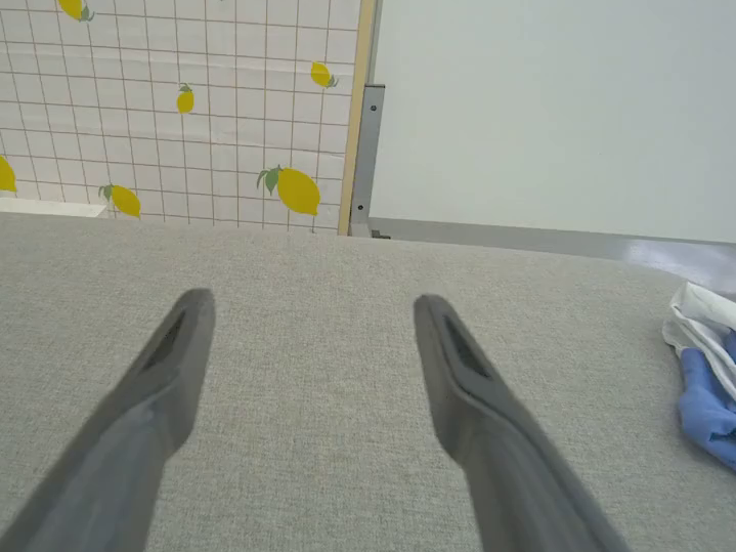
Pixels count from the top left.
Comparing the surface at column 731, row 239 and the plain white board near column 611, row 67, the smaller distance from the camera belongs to the plain white board near column 611, row 67.
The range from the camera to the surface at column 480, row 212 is 117.8 cm.
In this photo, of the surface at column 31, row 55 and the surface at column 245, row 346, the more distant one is the surface at column 31, row 55.
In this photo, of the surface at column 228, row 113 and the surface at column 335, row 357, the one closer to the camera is the surface at column 335, row 357.
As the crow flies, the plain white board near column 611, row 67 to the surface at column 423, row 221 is 46.9 cm.
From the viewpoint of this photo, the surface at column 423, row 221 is 118.2 cm away.
